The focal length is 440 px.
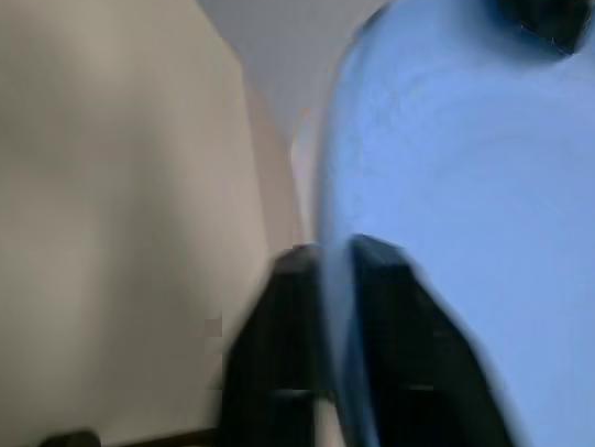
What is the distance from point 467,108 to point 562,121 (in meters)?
0.042

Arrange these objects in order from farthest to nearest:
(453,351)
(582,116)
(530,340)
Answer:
(582,116) > (530,340) > (453,351)

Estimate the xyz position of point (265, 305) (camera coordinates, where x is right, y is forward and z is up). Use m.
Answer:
(-0.005, 0.070, -0.013)

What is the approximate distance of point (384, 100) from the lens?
0.405ft

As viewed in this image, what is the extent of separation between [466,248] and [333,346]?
6.4 cm

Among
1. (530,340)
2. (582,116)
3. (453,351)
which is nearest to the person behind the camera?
(453,351)

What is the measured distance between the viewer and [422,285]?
7.3 centimetres

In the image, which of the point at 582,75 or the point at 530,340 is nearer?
the point at 530,340

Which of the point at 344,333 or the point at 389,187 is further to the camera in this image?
the point at 389,187

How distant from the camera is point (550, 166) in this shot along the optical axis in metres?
0.146

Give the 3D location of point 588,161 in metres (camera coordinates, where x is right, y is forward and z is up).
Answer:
(0.101, 0.152, 0.022)

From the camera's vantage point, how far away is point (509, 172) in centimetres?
13.8

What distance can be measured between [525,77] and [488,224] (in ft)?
0.218

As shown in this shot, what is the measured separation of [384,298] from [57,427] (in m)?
0.214

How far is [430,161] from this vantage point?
0.419 ft

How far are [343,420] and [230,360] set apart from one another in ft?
0.070

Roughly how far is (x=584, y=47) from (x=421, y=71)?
0.081 metres

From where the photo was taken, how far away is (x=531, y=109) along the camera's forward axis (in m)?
0.154

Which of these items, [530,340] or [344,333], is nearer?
[344,333]

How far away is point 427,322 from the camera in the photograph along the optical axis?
0.068 m

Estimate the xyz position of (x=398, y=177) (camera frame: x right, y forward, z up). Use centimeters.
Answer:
(2.8, 12.0, 1.3)

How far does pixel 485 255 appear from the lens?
4.76 inches

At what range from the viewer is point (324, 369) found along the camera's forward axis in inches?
2.75
